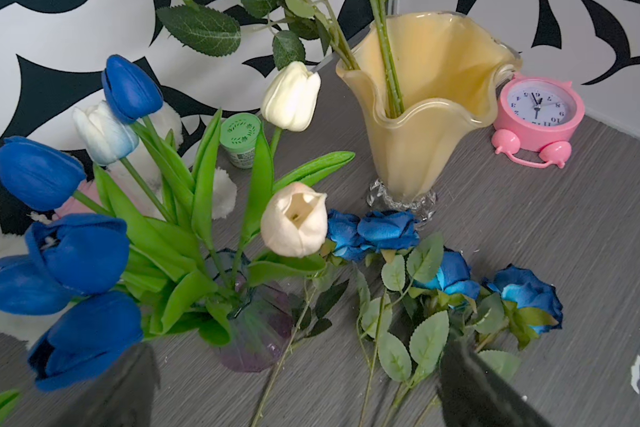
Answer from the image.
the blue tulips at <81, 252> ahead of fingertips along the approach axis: 2.2 inches
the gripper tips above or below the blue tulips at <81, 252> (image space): Below
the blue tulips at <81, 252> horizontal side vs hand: Left
